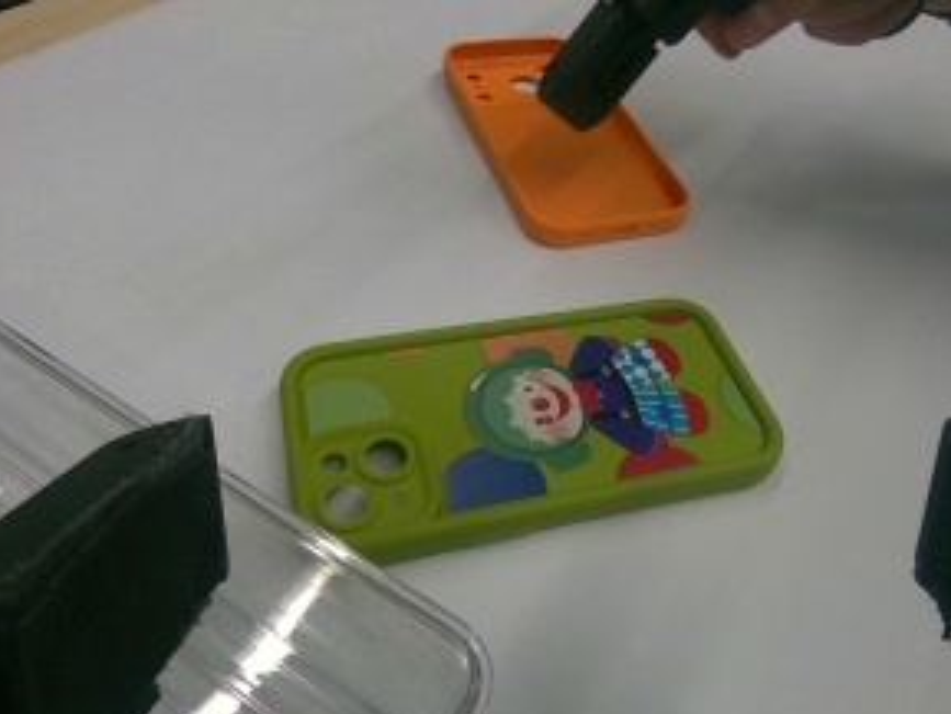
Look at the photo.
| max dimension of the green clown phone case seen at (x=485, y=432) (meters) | 0.149 |
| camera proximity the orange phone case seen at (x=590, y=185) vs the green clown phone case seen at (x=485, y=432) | green clown phone case |
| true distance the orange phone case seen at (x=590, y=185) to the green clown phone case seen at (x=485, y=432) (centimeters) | 15.4 |
